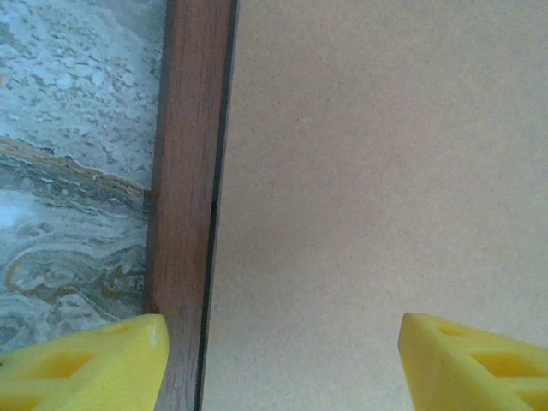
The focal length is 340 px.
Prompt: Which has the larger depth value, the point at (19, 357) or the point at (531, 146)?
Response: Of the pair the point at (19, 357) and the point at (531, 146), the one farther out is the point at (531, 146).

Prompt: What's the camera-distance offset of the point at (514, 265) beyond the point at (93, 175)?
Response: Compared with the point at (93, 175), the point at (514, 265) is farther from the lens by 4.2 inches.

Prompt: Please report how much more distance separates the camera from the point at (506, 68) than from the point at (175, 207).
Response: Taking the point at (175, 207) as the reference, the point at (506, 68) is farther away by 3.0 inches.

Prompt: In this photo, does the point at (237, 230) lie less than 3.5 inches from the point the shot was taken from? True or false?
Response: False

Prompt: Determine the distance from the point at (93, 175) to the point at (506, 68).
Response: A string stretched from the point at (93, 175) to the point at (506, 68) would measure 8.0 inches.

